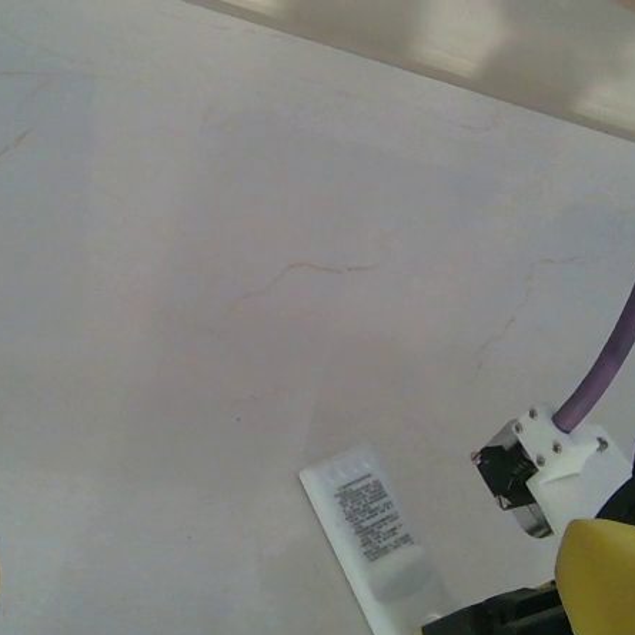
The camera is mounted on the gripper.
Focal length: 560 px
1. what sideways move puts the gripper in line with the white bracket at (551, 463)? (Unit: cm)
right: 10.0 cm
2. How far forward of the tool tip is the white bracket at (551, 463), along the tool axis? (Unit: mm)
93 mm
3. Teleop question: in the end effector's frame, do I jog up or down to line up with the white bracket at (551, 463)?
down
